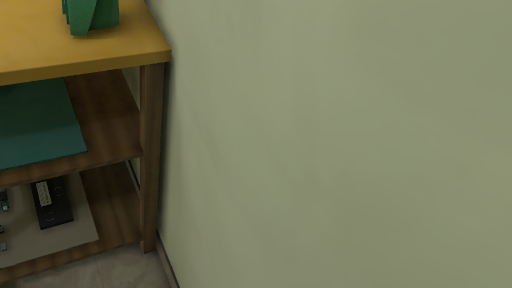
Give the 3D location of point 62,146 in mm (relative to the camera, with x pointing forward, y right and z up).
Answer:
(1028, -445, -6)

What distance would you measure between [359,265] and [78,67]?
0.606 metres

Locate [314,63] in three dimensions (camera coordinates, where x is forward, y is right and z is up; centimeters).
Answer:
(46.7, 6.1, 8.4)

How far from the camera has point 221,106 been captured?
0.719 m

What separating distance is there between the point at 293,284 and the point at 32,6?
727 mm

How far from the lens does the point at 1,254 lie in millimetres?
1237

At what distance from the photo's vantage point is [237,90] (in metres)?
0.652

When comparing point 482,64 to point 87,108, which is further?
point 87,108

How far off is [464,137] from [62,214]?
126.8 centimetres

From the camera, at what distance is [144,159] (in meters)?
1.089

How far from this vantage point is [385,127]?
394 millimetres

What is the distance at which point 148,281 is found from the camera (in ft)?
4.515

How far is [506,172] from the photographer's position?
0.300 metres

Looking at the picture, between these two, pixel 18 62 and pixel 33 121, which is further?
pixel 33 121

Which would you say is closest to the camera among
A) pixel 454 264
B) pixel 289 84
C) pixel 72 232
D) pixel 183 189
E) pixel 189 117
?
pixel 454 264

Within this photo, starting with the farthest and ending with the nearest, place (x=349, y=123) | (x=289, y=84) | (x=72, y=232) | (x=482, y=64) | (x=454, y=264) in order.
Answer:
(x=72, y=232) > (x=289, y=84) > (x=349, y=123) > (x=454, y=264) > (x=482, y=64)

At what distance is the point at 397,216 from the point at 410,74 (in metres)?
0.131

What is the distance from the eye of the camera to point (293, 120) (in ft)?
1.739

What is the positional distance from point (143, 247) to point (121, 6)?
77.2 cm

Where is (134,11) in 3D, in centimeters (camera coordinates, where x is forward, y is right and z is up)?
(93.5, -25.5, 27.8)

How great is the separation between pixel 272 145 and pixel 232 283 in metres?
0.392

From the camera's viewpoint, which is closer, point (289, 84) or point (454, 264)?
point (454, 264)

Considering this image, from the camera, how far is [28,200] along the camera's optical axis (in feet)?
4.473
